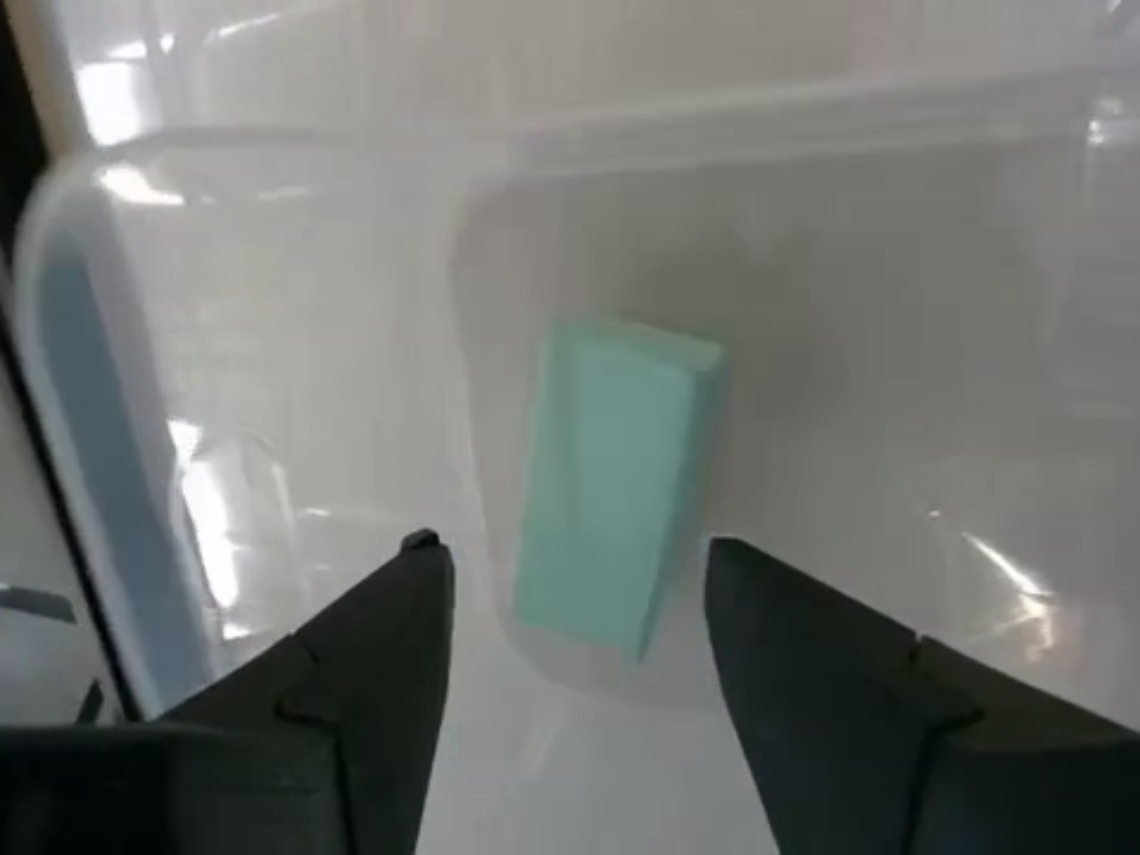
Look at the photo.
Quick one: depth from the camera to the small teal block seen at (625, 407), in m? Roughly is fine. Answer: 0.14
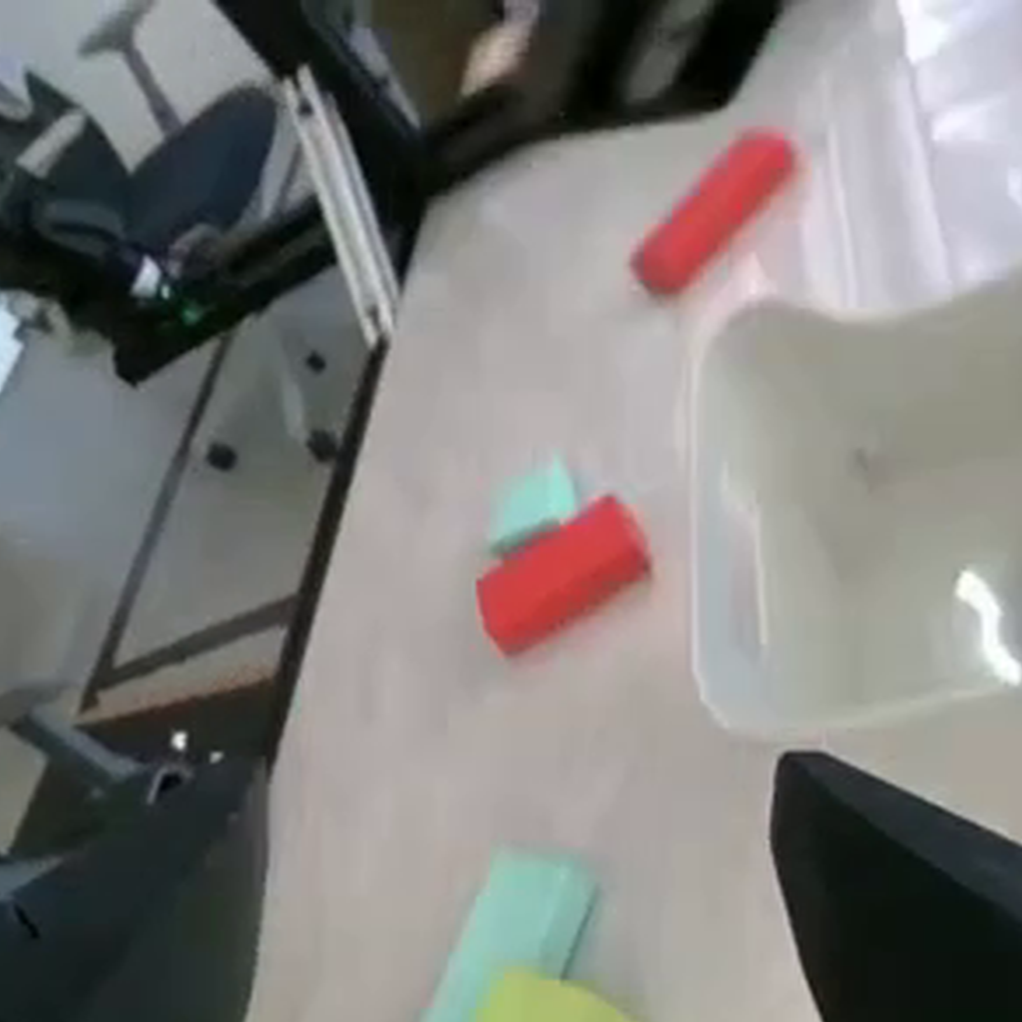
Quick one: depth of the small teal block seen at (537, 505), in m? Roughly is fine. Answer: 0.42
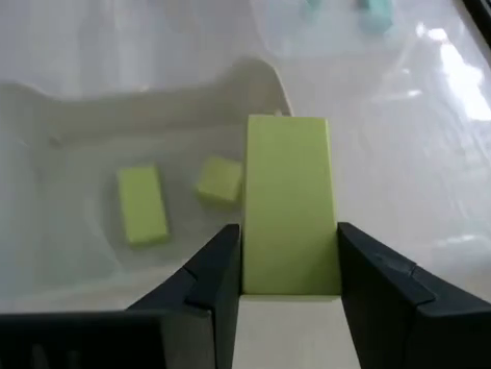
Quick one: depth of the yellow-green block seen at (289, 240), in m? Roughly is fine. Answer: 0.10
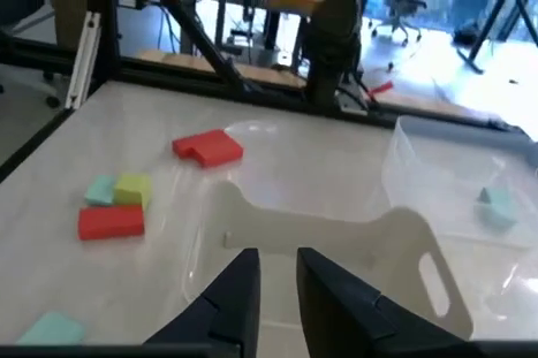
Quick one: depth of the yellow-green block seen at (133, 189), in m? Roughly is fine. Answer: 0.38
